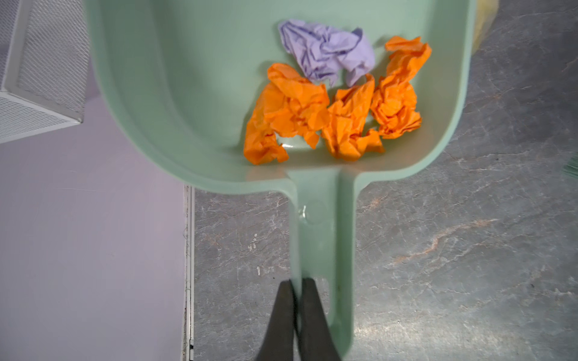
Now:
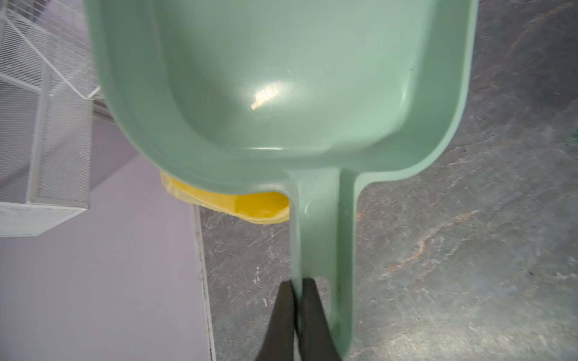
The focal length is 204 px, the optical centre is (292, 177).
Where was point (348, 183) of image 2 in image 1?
moved
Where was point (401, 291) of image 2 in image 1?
[405, 282]
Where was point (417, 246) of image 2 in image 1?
[430, 243]
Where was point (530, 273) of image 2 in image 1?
[531, 285]
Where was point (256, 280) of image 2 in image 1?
[251, 247]
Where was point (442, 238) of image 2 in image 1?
[455, 239]
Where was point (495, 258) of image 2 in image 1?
[502, 266]
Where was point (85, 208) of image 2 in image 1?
[77, 122]
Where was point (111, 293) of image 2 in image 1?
[86, 232]
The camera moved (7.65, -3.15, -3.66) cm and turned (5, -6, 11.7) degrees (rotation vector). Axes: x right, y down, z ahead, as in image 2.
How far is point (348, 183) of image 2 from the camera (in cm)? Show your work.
Match in image 1: it moved, so can't triangulate
Depth ≈ 8.5 cm
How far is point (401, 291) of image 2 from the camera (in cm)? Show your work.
Match in image 1: (405, 282)
Lens distortion: small, but non-square pixels can throw off triangulation
Depth ≈ 35.4 cm
